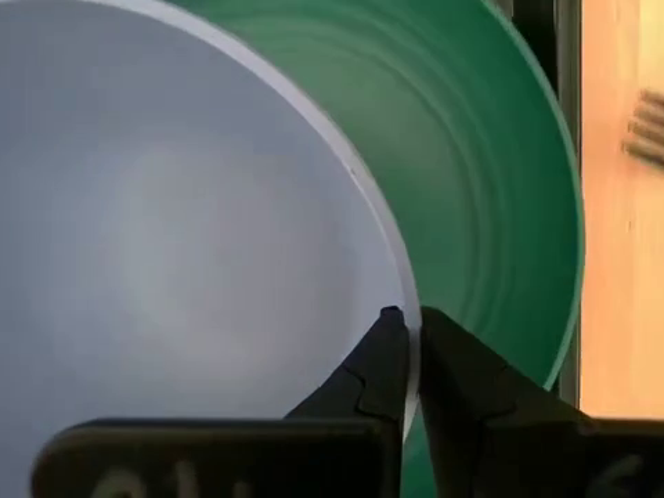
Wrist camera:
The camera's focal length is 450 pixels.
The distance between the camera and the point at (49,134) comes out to 5.1 inches.
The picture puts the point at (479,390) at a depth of 2.5 inches.
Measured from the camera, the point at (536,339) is 6.5 inches away.
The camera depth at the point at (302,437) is 1.4 inches.
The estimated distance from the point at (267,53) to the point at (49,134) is 4.3 inches.
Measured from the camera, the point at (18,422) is 5.5 inches away.
